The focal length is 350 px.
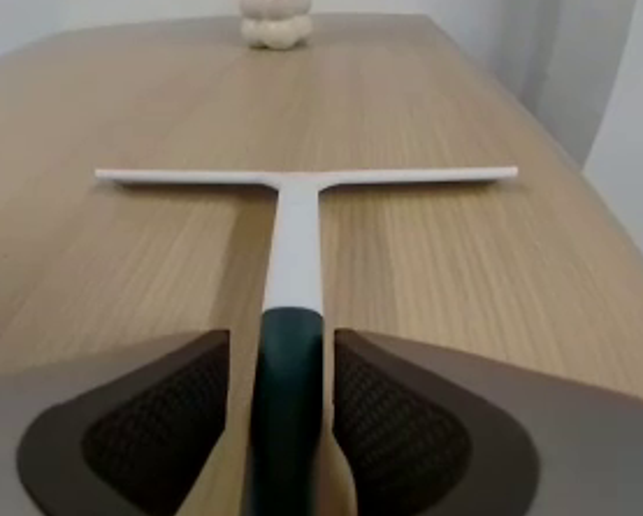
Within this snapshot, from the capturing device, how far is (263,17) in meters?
0.399

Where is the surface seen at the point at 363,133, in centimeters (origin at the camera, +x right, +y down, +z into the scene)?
(3.6, -10.1, 27.8)

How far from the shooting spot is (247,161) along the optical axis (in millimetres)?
246

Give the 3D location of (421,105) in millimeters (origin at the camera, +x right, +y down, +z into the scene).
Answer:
(101, -144, 317)

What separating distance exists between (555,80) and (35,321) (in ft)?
3.152

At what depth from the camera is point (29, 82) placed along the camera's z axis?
0.393 metres

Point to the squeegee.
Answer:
[298,205]

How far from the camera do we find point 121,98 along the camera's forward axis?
0.331m

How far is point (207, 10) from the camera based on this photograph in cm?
68.7

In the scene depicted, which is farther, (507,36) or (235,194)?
(507,36)

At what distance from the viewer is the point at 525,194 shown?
227 millimetres

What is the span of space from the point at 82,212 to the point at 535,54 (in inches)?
37.52

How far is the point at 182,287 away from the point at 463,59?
18.50 inches

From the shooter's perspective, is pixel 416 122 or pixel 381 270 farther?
pixel 416 122

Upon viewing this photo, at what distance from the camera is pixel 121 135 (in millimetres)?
272

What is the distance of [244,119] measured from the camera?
0.294 m

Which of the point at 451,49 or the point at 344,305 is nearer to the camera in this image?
the point at 344,305

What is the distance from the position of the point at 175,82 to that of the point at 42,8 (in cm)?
87.2
